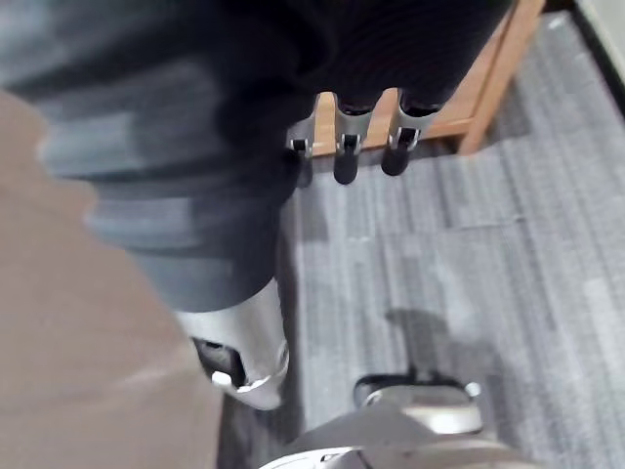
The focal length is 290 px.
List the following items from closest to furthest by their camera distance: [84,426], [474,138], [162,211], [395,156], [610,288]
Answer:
[162,211] < [395,156] < [84,426] < [610,288] < [474,138]

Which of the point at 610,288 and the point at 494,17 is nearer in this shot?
the point at 494,17

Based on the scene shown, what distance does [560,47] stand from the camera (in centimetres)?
76.0

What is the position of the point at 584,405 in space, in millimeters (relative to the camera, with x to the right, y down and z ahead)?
(468, 266, 482)

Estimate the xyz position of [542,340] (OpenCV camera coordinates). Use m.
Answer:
(0.428, 0.170, 0.529)

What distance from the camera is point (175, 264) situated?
72mm

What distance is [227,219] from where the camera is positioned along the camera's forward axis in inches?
2.63

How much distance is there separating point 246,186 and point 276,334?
67 mm

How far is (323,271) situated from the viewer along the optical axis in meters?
0.644

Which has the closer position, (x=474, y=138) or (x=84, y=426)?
(x=84, y=426)

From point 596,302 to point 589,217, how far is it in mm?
177

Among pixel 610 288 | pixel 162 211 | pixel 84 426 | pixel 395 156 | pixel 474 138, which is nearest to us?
pixel 162 211

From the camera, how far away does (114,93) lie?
4.8 cm

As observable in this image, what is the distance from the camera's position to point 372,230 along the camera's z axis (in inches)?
25.97

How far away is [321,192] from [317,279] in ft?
0.715

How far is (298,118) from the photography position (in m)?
0.067

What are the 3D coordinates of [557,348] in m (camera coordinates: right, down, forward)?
(0.449, 0.182, 0.520)

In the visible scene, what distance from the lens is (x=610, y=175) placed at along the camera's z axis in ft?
2.013

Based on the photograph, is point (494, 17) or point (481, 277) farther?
point (481, 277)

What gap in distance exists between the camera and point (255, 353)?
0.340ft

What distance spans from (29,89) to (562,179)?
0.844 metres

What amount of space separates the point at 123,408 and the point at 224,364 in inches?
14.57

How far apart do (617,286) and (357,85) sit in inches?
29.21
